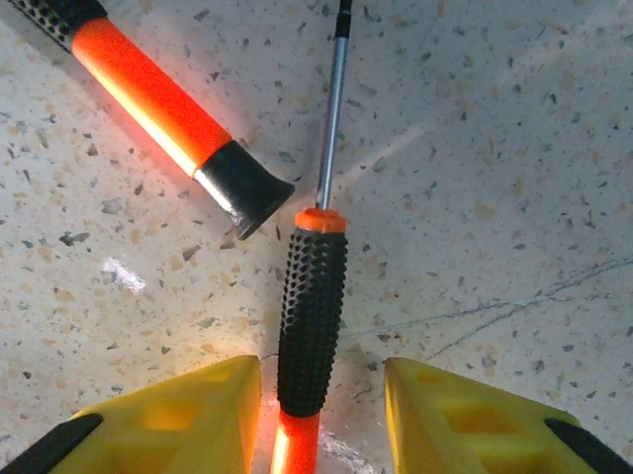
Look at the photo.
[request] Please tell me the depth of the spot at pixel [32, 26] as seen from the camera. [cm] No need to be exact. Don't use digits.
[reply] eight centimetres
[request] distance camera the spot at pixel [522, 334]
[cm] No need to be exact. Don't use digits.
[reply] ten centimetres
[request] From this vantage point, how far off is the spot at pixel [207, 49]? [cm] No need to be exact. Don't use digits.
[reply] eight centimetres
[request] The spot at pixel [261, 369] and the spot at pixel [434, 91]: distance? [cm] No need to be exact. Don't use digits.
[reply] eight centimetres
[request] If I'm looking through this camera, how far away is the spot at pixel [220, 336]? [cm] No need to be exact. Don't use digits.
[reply] nine centimetres
